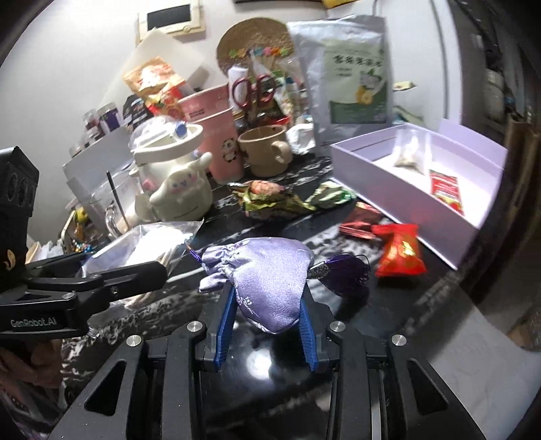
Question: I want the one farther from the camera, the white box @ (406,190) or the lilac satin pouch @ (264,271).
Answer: The white box

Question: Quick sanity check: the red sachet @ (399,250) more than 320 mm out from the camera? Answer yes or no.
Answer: No

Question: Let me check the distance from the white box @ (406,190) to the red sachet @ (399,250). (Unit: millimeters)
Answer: ~72 mm

